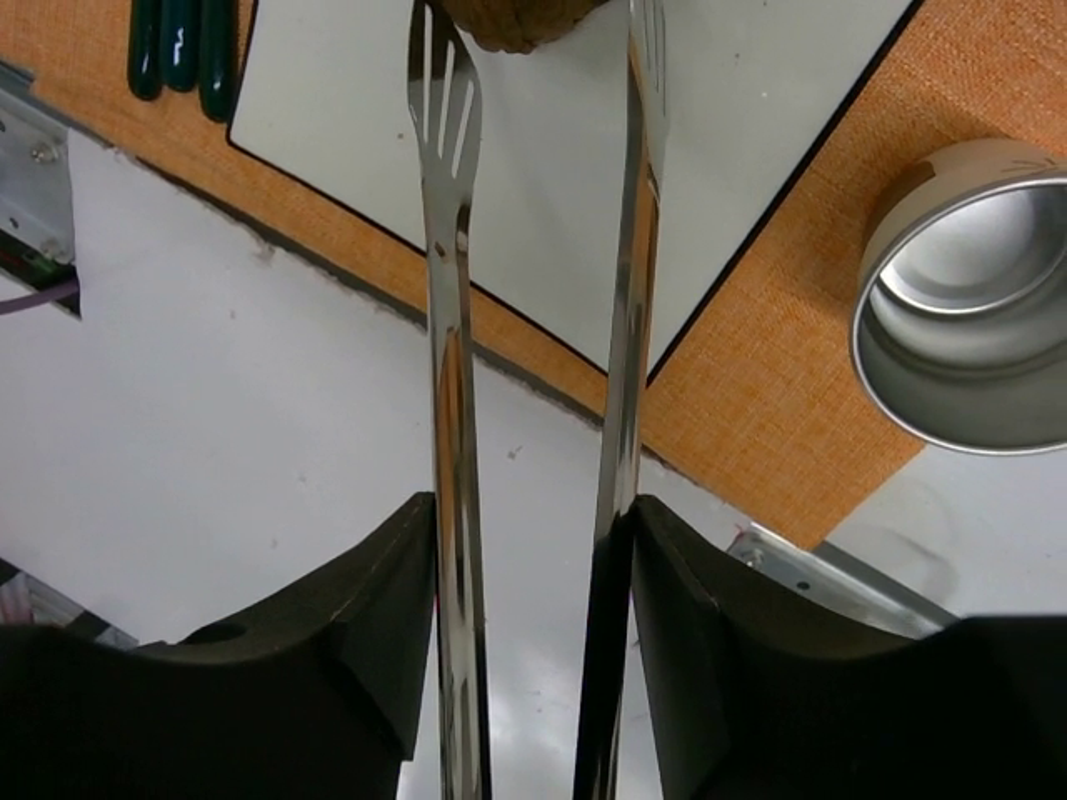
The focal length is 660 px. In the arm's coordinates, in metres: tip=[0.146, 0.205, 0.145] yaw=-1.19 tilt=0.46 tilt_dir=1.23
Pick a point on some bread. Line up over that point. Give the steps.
Bread: pixel (512, 25)
Spot straight below the gripper: (658, 283)
Error right in the picture ≈ -0.052 m
Error up in the picture ≈ 0.091 m
Picture right, in the arm's axes = (cos(yaw), sin(yaw)) = (cos(-1.19), sin(-1.19)) = (0.372, -0.928)
Picture up, in the arm's axes = (-sin(yaw), cos(yaw)) = (0.928, 0.372)
Move = error right * picture right + error up * picture up = -0.052 * (0.372, -0.928) + 0.091 * (0.928, 0.372) = (0.065, 0.082) m
New position = tip + move = (0.146, 0.205) + (0.065, 0.082) = (0.211, 0.287) m
Distance to move = sqrt(0.065^2 + 0.082^2) = 0.105 m
Lined up before the move (within 0.02 m)? 0.105 >= 0.02, so no
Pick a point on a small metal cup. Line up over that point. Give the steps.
Small metal cup: pixel (961, 307)
Spot straight below the gripper: (658, 283)
Error right in the picture ≈ 0.110 m
Error up in the picture ≈ 0.000 m
Picture right, in the arm's axes = (cos(yaw), sin(yaw)) = (cos(-1.19), sin(-1.19)) = (0.372, -0.928)
Picture up, in the arm's axes = (-sin(yaw), cos(yaw)) = (0.928, 0.372)
Move = error right * picture right + error up * picture up = 0.110 * (0.372, -0.928) + 0.000 * (0.928, 0.372) = (0.041, -0.102) m
New position = tip + move = (0.146, 0.205) + (0.041, -0.102) = (0.187, 0.103) m
Distance to move = sqrt(0.041^2 + (-0.102)^2) = 0.110 m
Lined up before the move (within 0.02 m)? 0.110 >= 0.02, so no
